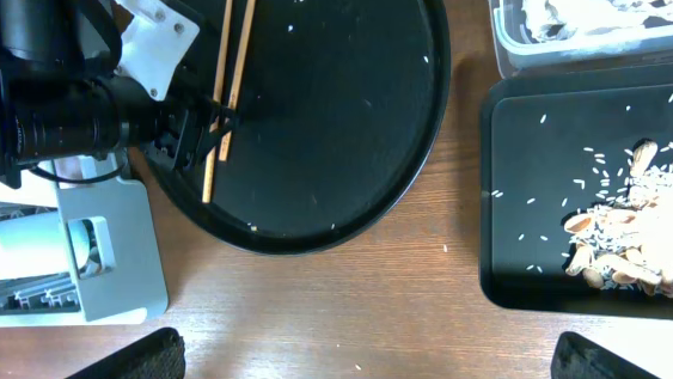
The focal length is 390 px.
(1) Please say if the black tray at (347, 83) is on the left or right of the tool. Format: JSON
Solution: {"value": "left"}
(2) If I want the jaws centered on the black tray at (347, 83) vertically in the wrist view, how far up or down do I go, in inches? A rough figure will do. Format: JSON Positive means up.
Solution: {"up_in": 1}
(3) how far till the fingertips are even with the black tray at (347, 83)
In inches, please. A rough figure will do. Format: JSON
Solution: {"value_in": 13}
